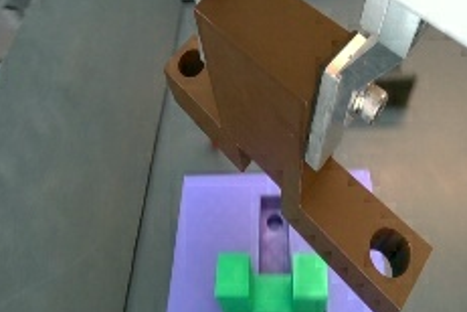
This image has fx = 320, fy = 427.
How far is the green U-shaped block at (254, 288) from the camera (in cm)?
28.5
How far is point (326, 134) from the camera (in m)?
0.130
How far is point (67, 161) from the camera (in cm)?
39.5
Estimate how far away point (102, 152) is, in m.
0.431
